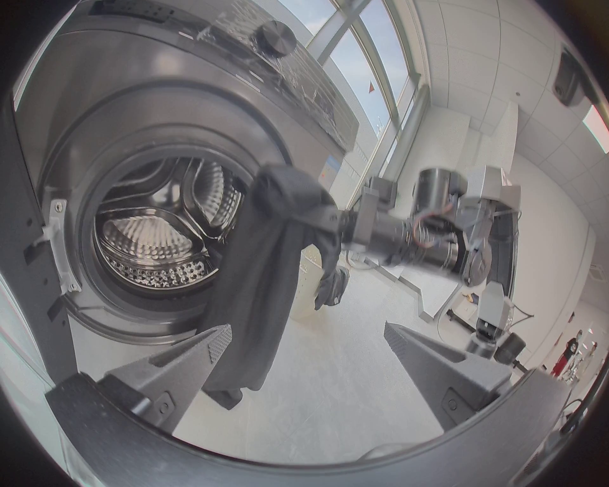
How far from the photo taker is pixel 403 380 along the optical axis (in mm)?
648

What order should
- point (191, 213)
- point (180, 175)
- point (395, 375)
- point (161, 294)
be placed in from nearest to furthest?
point (161, 294)
point (180, 175)
point (191, 213)
point (395, 375)

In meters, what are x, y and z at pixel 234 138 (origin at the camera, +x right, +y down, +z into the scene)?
(-0.097, -0.147, 0.197)

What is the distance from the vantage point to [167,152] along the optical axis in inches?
5.64

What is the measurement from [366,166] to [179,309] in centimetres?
202.3

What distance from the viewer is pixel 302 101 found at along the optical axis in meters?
0.22

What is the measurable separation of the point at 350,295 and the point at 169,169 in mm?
1441

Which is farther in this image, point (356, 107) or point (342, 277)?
point (356, 107)

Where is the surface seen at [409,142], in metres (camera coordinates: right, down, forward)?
(1.323, -1.265, 1.654)

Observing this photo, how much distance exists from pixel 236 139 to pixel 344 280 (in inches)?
28.53

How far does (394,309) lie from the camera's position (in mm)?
1432

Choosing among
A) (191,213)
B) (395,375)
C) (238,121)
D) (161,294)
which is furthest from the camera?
(395,375)

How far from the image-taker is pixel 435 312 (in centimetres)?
132.0

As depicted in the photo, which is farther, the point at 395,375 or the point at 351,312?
the point at 351,312

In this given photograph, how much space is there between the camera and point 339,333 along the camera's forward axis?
880mm

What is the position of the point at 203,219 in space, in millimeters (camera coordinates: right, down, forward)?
(-341, -80, 504)

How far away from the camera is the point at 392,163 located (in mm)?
1747

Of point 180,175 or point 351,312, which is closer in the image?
point 180,175

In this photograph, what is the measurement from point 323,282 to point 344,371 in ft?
1.45

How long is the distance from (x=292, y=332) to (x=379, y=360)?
20.72 inches

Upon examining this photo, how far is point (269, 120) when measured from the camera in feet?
0.69

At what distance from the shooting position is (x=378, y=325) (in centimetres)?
108.8

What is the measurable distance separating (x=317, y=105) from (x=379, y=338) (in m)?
1.24
